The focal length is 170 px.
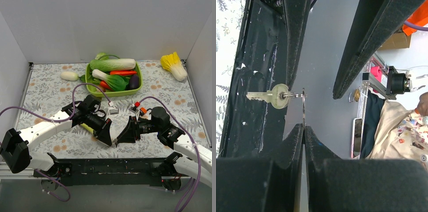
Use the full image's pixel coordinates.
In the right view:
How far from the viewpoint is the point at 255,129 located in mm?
307

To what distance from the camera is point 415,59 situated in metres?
2.051

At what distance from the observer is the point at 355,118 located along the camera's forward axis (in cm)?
67.1

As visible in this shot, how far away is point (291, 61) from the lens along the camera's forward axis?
0.103 m

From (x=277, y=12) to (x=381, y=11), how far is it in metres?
0.307

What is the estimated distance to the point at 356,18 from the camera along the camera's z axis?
116mm

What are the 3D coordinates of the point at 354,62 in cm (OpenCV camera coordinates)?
(1.9, -2.5, 10.4)

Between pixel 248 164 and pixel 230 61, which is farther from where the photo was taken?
pixel 230 61

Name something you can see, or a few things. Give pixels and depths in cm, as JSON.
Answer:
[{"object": "key", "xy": [274, 97], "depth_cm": 14.7}]

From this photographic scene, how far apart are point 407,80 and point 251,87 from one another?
783 millimetres

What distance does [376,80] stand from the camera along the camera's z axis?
785 mm

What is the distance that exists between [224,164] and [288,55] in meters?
0.081

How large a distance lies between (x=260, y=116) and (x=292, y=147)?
243mm

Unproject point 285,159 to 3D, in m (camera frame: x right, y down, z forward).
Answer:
(-0.016, 0.023, 0.074)

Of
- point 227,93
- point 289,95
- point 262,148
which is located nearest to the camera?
point 289,95

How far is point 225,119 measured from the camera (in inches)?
10.21

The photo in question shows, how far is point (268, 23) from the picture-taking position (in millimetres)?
316

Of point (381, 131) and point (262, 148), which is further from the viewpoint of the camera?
point (381, 131)
